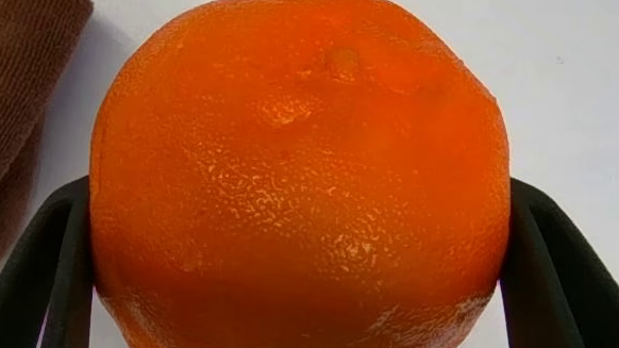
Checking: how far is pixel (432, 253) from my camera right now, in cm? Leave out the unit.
10.2
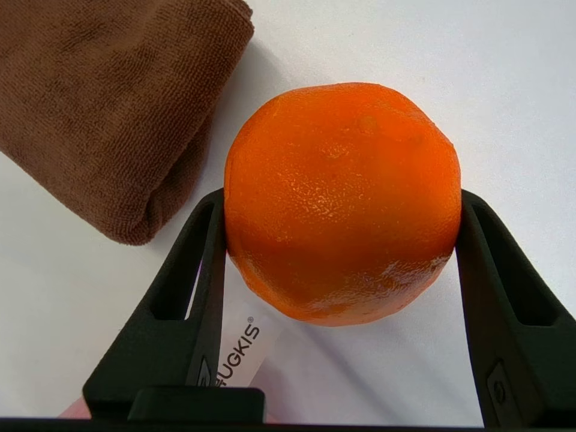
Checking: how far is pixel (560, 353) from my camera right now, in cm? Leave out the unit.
7.4
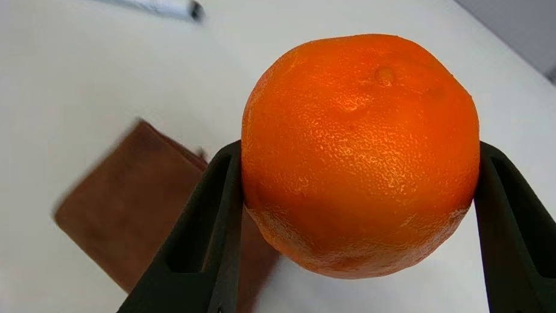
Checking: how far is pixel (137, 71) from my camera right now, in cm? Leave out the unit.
35.0
